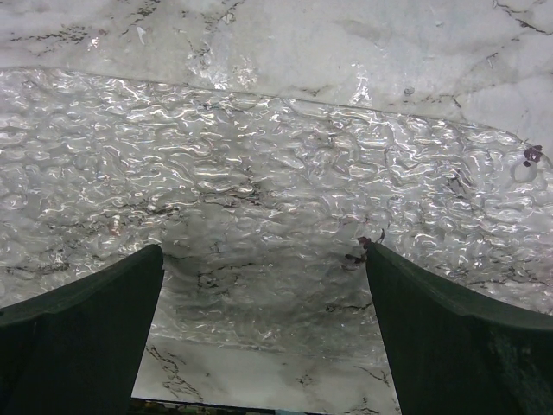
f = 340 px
- I'm wondering how far point [212, 121] is from point [391, 155]. I need it in inches. Format: JSON
- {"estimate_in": 3.0}
- distance camera point [454, 325]
I need it in inches. Format: JSON
- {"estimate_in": 3.0}
- I'm wondering how far point [454, 325] is from point [317, 276]. I need it in inches. Format: JSON
- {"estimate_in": 3.3}
- Guess how far point [251, 117] is from the lens. I need it in inches. Format: JSON
- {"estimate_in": 5.6}
- Estimate the camera's range to point [212, 121]. I need it in inches. Format: JSON
- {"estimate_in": 5.6}
- how far away is point [317, 276] from the camera in this shot
I need it in inches. Format: JSON
- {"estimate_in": 6.2}
